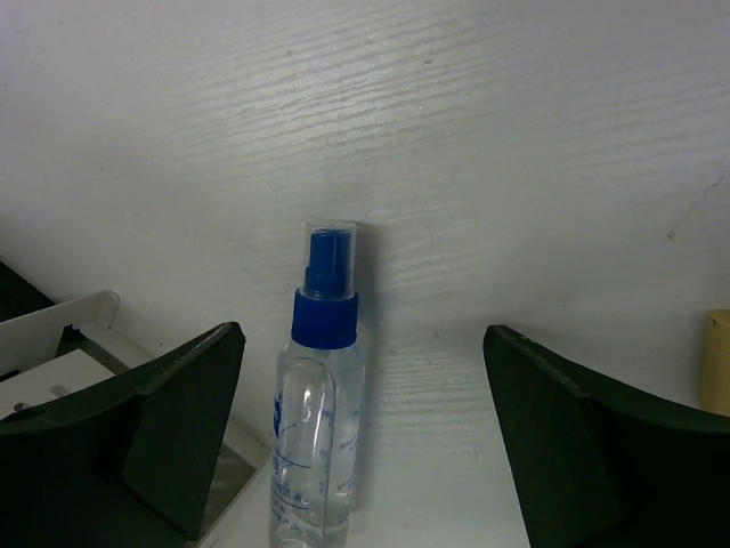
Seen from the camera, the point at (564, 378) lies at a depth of 9.4 centimetres.
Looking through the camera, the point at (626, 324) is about 14.1 centimetres away.
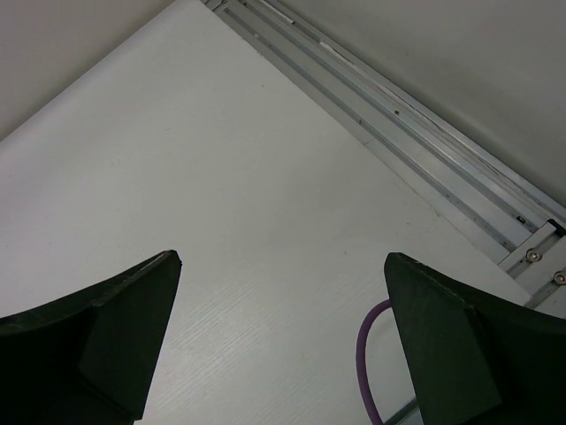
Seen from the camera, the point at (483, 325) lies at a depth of 7.5 centimetres.
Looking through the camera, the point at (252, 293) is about 38.2 centimetres away.
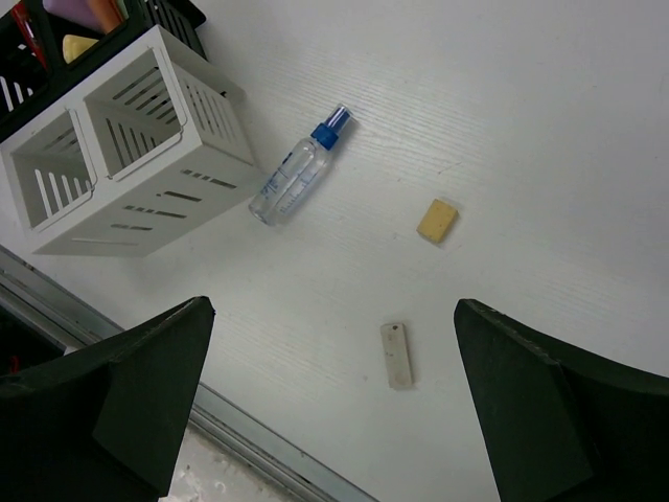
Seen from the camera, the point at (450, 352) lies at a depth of 35.0 centimetres.
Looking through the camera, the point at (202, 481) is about 42.1 centimetres away.
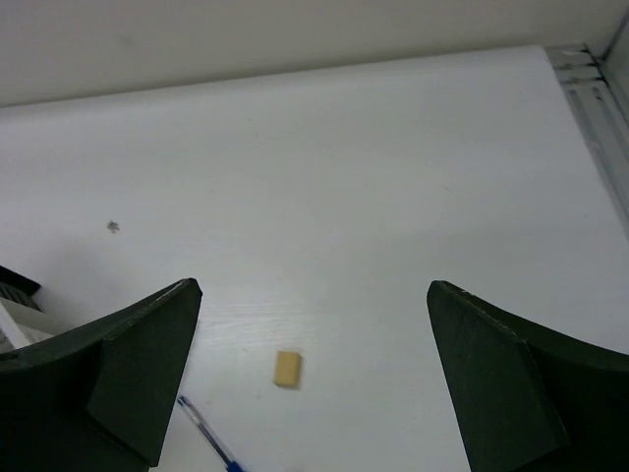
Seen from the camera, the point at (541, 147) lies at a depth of 48.1 centimetres.
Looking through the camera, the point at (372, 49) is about 58.7 centimetres away.
